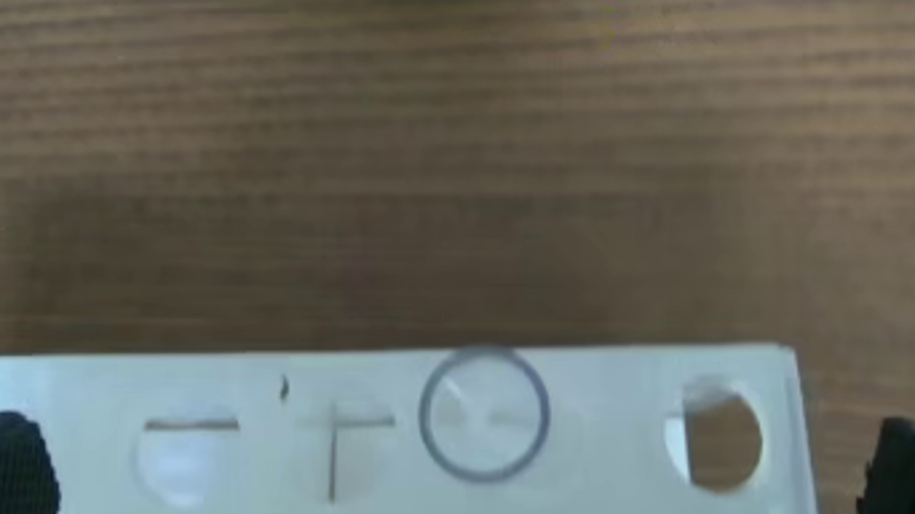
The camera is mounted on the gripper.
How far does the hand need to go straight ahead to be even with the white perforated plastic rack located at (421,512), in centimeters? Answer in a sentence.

To be level with the white perforated plastic rack located at (421,512), the gripper must still advance 3 centimeters.

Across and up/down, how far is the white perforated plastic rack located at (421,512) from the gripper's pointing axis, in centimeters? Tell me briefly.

Shift 1 centimeter to the left and 4 centimeters down.

